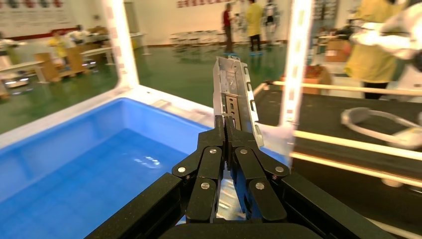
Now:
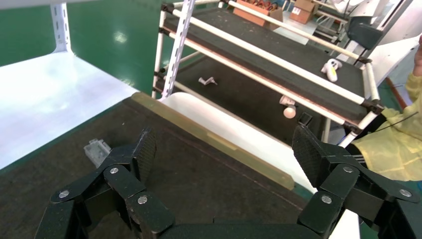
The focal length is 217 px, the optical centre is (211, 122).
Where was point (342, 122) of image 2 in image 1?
out of view
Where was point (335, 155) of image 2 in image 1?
on the gripper
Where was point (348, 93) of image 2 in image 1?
out of view
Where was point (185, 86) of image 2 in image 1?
hidden
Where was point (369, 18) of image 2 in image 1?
out of view
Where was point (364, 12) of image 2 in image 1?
out of view
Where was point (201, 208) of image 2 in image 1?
out of view
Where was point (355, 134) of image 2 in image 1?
out of view
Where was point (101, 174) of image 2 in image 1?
on the gripper
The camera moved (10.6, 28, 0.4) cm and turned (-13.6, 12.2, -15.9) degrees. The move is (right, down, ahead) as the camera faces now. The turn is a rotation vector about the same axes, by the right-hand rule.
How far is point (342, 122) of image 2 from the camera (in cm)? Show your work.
Same point in image 1: out of view, so can't triangulate
Depth by eye ~ 91.0 cm
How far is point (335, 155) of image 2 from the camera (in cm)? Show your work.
Same point in image 1: it moves with the camera, so can't triangulate
Depth by eye ~ 11.9 cm
